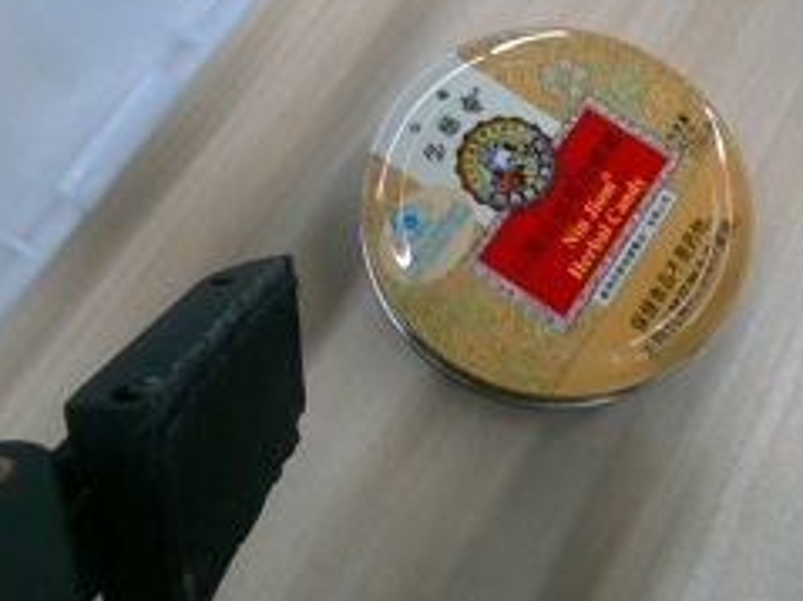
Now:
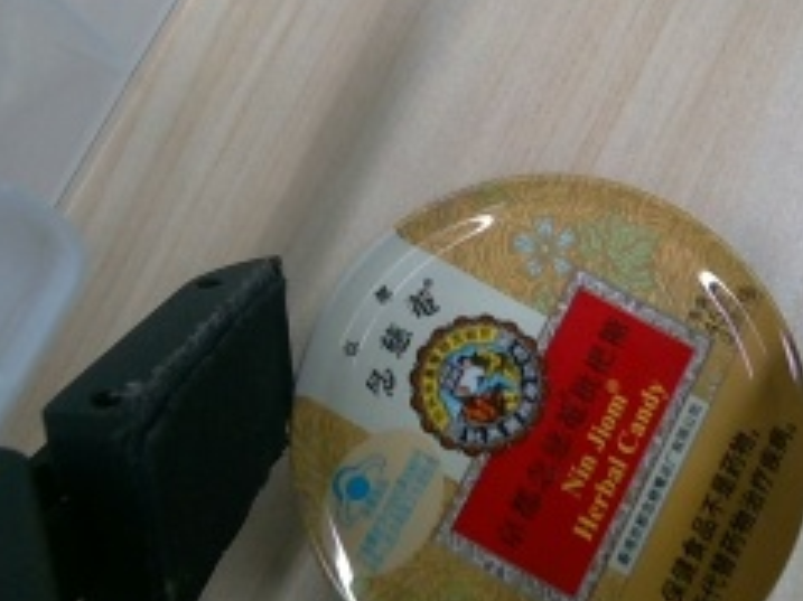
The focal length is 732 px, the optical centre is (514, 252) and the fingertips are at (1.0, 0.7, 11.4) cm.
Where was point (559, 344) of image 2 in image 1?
[569, 143]
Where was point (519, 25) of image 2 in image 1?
out of view
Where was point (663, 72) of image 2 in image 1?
[661, 4]
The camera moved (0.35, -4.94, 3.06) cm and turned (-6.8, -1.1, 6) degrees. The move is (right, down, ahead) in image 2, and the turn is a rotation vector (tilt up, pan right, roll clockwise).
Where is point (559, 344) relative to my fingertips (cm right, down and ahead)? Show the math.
Same point in image 1: (569, 143)
Lens distortion: small
With the camera's turn undone = (569, 143) rotated by (6.8, 1.1, -6) degrees = (568, 46)
Parallax in y = 46 - 344 = -298 px
Pixels from centre = 46 - 252 = -206 px
Depth = (focal length × move down - pixels from centre × move ahead) / parallax = (732 × (-4.94) - (-206) × 3.06) / (-298) = (-3616.08 - (-630.36)) / (-298) = -2985.72 / (-298) = 10.0 cm
Right of the camera = (x - centre x) × depth / focal length = (559 - 514) × 10.0 / 732 = 0.6 cm
Down from the camera = (y - centre y) × depth / focal length = (344 - 252) × 10.0 / 732 = 1.3 cm
From the fingertips = (right, down, depth) - fingertips = (0.6, 1.3, 10.0) - (1.0, 0.7, 11.4) = (-0.4, 0.6, -1.4) cm
Would the fingertips close on that exact spot? yes
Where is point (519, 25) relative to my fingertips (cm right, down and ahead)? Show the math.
Same point in image 1: out of view, so can't triangulate
Depth by eye ≈ 13.4 cm
Right of the camera = (x - centre x) × depth / focal length = (519 - 514) × 13.4 / 732 = 0.1 cm
Down from the camera = (y - centre y) × depth / focal length = (25 - 252) × 13.4 / 732 = -4.2 cm
From the fingertips = (right, down, depth) - fingertips = (0.1, -4.2, 13.4) - (1.0, 0.7, 11.4) = (-0.9, -4.9, 2.0) cm
Would the fingertips close on that exact spot? no
